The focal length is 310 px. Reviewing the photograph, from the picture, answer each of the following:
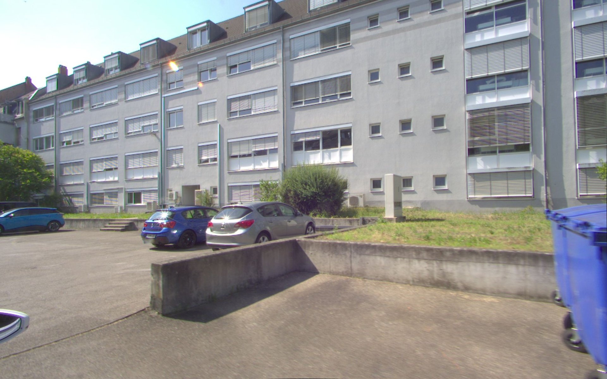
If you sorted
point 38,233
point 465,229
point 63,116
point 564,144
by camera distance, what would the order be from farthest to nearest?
point 63,116, point 38,233, point 564,144, point 465,229

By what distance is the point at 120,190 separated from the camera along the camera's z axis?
28.0 m

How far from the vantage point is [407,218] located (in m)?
12.4

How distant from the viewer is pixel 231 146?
74.2ft

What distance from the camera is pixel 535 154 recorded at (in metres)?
14.6

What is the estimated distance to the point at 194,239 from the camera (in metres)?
10.7

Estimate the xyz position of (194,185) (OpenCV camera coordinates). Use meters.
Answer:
(-9.05, -0.81, 25.72)

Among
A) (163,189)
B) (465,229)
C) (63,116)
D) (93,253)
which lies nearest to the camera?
(465,229)

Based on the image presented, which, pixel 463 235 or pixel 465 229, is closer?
pixel 463 235

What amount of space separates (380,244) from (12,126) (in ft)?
153

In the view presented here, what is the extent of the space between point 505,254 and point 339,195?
32.5 ft

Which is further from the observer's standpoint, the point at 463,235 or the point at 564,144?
the point at 564,144

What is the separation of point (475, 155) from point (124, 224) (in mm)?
20118

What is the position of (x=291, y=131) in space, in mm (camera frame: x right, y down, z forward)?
(-850, -4027, 20377)

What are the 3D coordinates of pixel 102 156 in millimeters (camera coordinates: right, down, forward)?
(-18926, -3502, 29214)

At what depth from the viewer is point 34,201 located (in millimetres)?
34611

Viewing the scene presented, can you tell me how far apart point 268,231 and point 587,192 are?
566 inches

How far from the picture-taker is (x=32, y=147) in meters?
34.9

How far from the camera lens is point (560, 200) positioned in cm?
1413

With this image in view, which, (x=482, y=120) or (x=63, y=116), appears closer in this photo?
(x=482, y=120)

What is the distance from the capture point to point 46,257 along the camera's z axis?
9.22 meters

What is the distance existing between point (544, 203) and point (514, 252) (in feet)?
42.0

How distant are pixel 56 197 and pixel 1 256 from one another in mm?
25332
